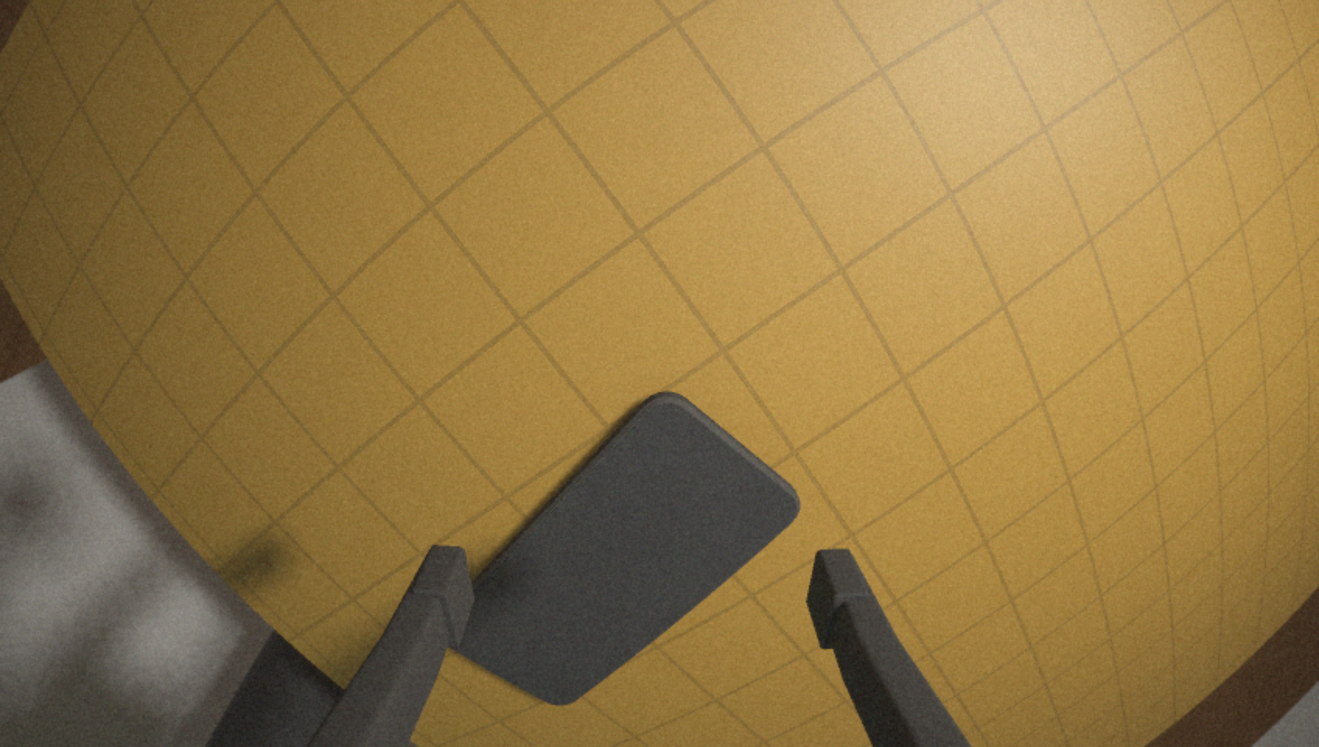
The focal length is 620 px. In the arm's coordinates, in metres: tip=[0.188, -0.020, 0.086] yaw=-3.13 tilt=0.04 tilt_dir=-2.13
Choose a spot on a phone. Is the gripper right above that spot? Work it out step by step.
Phone: at (624, 551)
Going straight down, the gripper lands at: (636, 405)
Gap right in the picture: about -0.005 m
Gap up in the picture: about -0.058 m
Picture right, in the arm's axes = (cos(yaw), sin(yaw)) = (cos(-3.13), sin(-3.13)) = (-1.000, -0.012)
Picture up, in the arm's axes = (-sin(yaw), cos(yaw)) = (0.012, -1.000)
Move = gap right * picture right + gap up * picture up = -0.005 * (-1.000, -0.012) + (-0.058) * (0.012, -1.000) = (0.004, 0.058) m
Goal = tip + move = (0.188, -0.020) + (0.004, 0.058) = (0.192, 0.038) m
Length of the move = sqrt(0.004^2 + 0.058^2) = 0.058 m
Lined up (within 0.02 m)? 0.058 >= 0.02, so no
